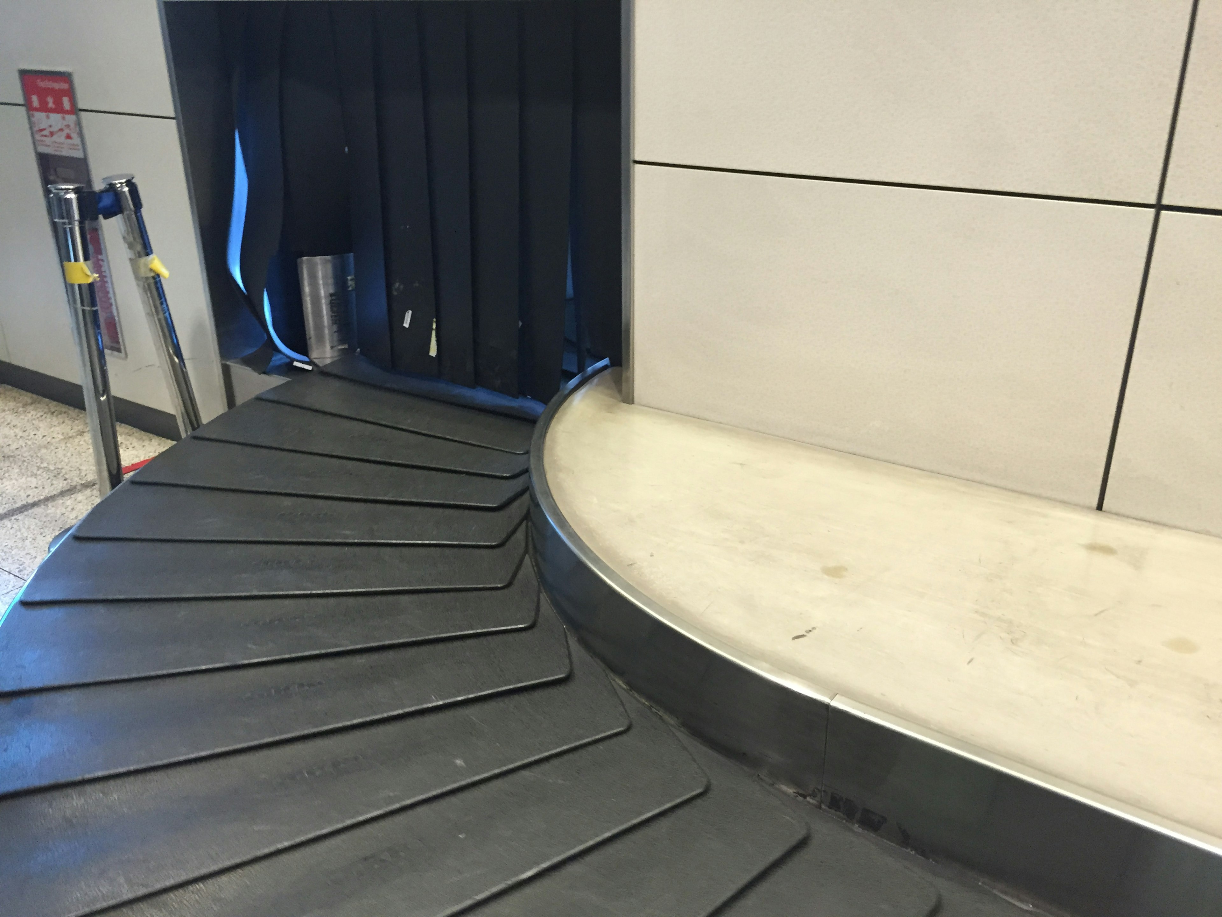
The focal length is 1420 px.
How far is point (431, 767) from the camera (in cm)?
203.8
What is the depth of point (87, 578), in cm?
248.6
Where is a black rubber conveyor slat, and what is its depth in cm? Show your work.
Pixel: (260, 569)
Edge pixels: (33, 576), (517, 565)
Apparent size = sqrt((517 - 33)^2 + (576 - 565)^2) = 484 px
Physical size: about 85.0 cm
Distance from the camera = focal length * physical size / apparent size = 1420 * 85.0 / 484 = 249.4 cm
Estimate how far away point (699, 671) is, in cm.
206.6
